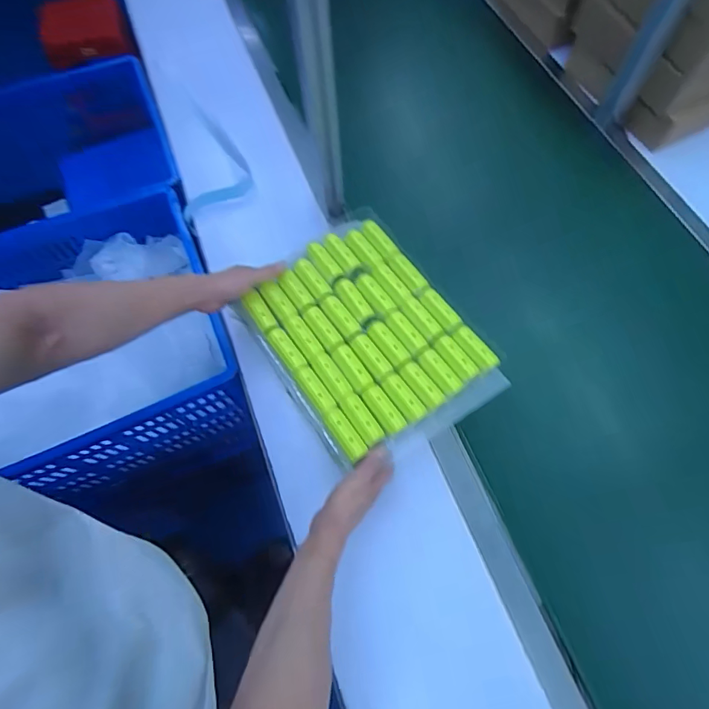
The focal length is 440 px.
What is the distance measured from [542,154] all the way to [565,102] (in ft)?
0.501

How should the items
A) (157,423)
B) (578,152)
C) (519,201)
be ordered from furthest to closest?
1. (519,201)
2. (578,152)
3. (157,423)

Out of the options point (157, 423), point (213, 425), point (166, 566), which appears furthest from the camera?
point (213, 425)

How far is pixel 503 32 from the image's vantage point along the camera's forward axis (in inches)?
48.26

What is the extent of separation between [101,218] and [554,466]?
1137 millimetres

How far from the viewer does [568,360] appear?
103.5 centimetres

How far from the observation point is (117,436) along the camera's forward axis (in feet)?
2.523

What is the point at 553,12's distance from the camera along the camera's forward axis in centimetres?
119.9

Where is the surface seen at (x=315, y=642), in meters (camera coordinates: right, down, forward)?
(-0.037, 0.278, 0.428)

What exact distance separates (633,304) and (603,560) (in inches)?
21.83

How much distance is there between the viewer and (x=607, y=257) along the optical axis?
1.038 meters

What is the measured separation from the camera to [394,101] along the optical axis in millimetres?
1454

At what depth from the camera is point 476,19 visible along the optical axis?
121.4 centimetres

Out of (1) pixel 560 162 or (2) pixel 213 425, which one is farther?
(1) pixel 560 162

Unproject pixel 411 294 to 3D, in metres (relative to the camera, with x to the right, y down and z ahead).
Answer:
(0.089, -0.094, 0.671)

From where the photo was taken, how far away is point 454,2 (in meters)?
1.212

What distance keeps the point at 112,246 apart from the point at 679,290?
3.982 feet

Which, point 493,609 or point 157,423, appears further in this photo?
point 157,423

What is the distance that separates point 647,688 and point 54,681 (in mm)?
884

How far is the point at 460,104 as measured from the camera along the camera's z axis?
132.6 centimetres

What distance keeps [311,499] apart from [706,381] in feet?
2.809

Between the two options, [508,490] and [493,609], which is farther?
[508,490]

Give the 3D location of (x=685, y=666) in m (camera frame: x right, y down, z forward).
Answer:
(0.558, 0.524, 0.720)
